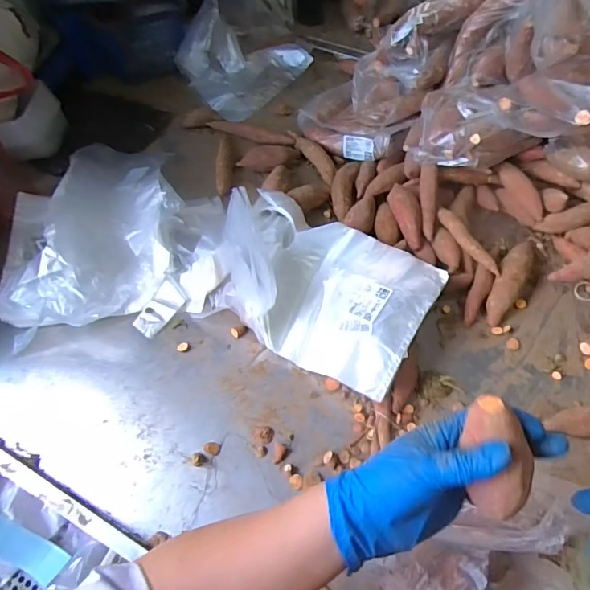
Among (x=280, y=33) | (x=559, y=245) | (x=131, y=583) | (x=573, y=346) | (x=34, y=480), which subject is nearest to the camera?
(x=131, y=583)

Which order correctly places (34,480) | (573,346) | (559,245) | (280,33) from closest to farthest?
(34,480)
(573,346)
(559,245)
(280,33)

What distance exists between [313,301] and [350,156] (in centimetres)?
30.9

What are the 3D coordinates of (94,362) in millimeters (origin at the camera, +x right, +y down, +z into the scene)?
(-270, 92, 635)

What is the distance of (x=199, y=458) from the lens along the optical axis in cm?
56.0

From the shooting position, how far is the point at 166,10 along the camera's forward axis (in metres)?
0.902

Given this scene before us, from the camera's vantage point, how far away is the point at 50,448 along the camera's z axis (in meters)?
0.588

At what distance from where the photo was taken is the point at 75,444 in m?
0.585

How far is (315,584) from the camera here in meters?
0.312

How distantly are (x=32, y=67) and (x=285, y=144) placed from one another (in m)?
0.432

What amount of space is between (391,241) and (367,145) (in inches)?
7.63

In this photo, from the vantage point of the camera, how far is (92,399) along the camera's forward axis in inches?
23.87

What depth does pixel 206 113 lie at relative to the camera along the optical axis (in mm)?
892

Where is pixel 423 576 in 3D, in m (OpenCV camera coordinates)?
(0.113, 0.246, 0.399)

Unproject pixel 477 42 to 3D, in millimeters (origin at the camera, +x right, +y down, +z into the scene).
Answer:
(273, -378, 663)

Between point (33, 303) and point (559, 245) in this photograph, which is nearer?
point (33, 303)

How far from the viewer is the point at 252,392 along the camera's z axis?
1.971 feet

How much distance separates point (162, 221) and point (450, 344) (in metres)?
0.457

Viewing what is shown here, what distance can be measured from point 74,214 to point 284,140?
1.247 ft

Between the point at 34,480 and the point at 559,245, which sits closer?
the point at 34,480

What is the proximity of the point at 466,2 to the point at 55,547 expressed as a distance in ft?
3.980

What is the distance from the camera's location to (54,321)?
0.632m

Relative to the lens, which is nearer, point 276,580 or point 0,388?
point 276,580
